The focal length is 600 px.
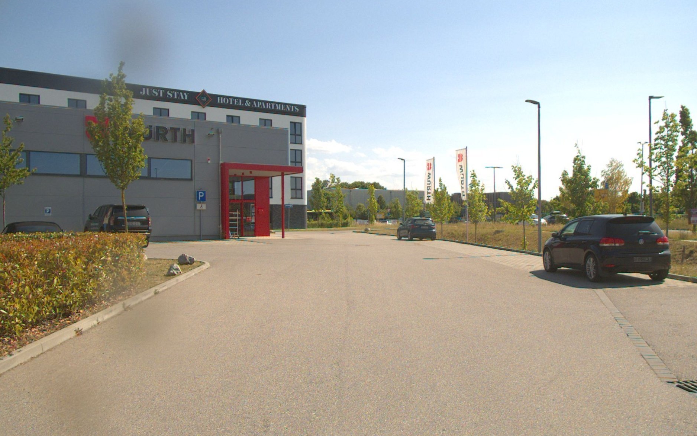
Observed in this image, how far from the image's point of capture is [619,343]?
284 inches

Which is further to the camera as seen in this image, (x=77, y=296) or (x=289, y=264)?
(x=289, y=264)

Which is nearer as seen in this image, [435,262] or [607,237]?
[607,237]

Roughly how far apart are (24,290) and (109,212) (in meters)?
21.0

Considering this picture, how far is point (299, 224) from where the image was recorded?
7341cm

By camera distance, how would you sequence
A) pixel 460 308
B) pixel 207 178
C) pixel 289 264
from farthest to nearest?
pixel 207 178
pixel 289 264
pixel 460 308

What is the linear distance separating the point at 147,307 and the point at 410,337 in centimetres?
487

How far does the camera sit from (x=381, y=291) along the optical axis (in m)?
12.1

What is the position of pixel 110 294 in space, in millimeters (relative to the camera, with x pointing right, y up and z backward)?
(-3954, -1210, -10057)

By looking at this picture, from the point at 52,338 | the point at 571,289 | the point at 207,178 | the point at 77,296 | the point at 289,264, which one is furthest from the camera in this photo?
the point at 207,178

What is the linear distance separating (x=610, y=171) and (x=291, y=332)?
74590 mm

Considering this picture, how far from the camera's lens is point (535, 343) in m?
7.23

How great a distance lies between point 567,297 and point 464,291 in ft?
6.45

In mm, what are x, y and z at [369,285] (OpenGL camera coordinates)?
(463, -1398, -13103)

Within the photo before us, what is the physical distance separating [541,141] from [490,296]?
48.3 ft

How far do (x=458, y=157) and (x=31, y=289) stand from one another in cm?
4389

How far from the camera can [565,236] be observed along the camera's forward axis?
51.1 feet

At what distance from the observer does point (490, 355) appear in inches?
259

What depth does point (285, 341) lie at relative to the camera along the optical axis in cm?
726

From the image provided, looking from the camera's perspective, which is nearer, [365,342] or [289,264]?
[365,342]

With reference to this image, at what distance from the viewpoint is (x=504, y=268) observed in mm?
17059

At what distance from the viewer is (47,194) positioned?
30740mm

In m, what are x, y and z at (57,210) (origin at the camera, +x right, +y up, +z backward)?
(-14.94, 0.38, -31.01)
